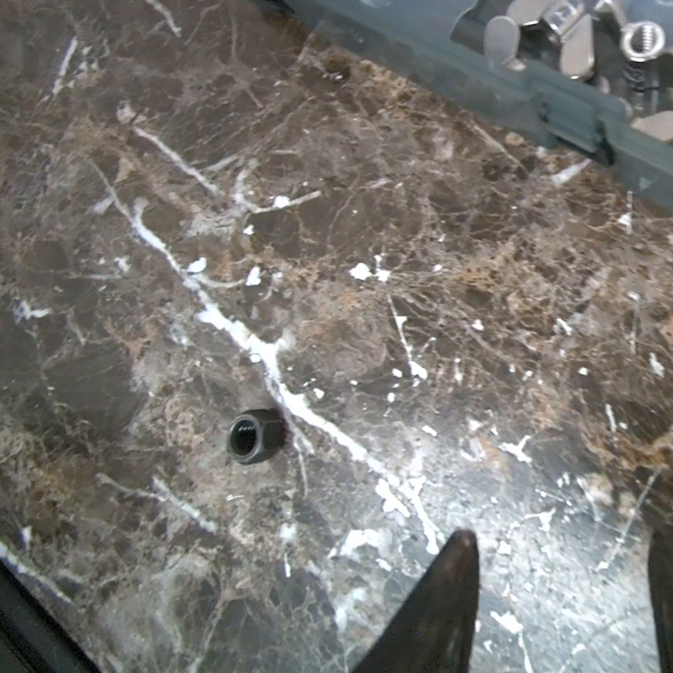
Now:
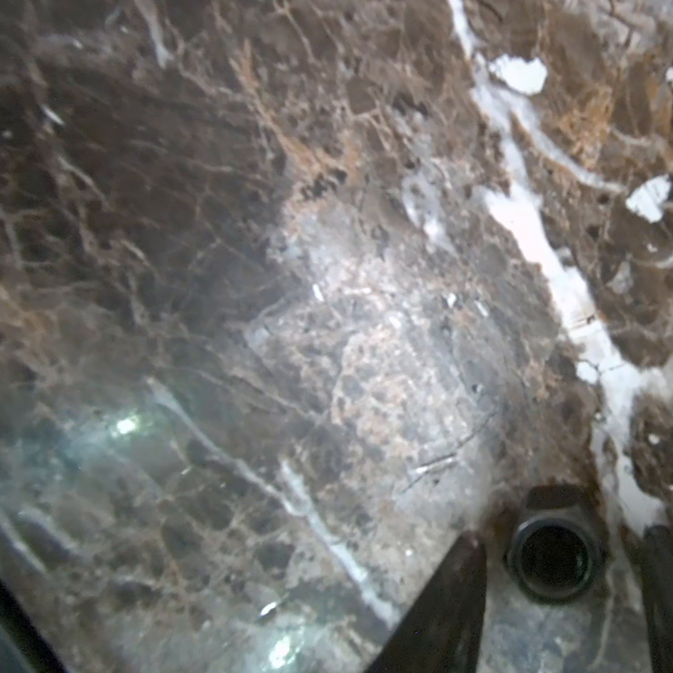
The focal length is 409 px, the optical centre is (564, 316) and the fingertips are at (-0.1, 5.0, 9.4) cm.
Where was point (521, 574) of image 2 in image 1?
[237, 454]
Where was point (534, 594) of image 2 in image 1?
[240, 461]
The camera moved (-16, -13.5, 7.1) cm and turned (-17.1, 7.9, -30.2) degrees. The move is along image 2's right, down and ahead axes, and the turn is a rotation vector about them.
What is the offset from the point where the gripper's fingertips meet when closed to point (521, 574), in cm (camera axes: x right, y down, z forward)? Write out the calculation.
Match in image 1: (237, 454)
Lens distortion: small
Without the rotation = (237, 454) rotated by (17.1, -7.9, 30.2) degrees = (134, 119)
Parallax in y = 119 − 574 = -455 px
Pixels from centre = 119 − 316 = -197 px
Depth = (focal length × move down − pixels from centre × move ahead) / parallax = (409 × (-13.5) − (-197) × 7.1) / (-455) = (-5521.5 − (-1398.7)) / (-455) = -4122.8 / (-455) = 9.1 cm
Right of the camera ≈ -1.0 cm
Down from the camera ≈ 5.3 cm
From the fingertips = (right, down, depth) − fingertips = (-1.0, 5.3, 9.1) − (-0.1, 5.0, 9.4) = (-0.9, 0.3, -0.3) cm
Would closing now pinch that exact spot? yes
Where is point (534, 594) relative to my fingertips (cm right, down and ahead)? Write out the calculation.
Match in image 1: (240, 461)
Lens distortion: small
Without the rotation = (240, 461) rotated by (17.1, -7.9, 30.2) degrees = (135, 129)
Parallax in y = 129 − 594 = -465 px
Pixels from centre = 129 − 316 = -187 px
Depth = (focal length × move down − pixels from centre × move ahead) / parallax = (409 × (-13.5) − (-187) × 7.1) / (-465) = (-5521.5 − (-1327.7)) / (-465) = -4193.8 / (-465) = 9.0 cm
Right of the camera ≈ -0.7 cm
Down from the camera ≈ 5.7 cm
From the fingertips = (right, down, depth) − fingertips = (-0.7, 5.7, 9.0) − (-0.1, 5.0, 9.4) = (-0.6, 0.7, -0.4) cm
Would closing now pinch that exact spot? yes
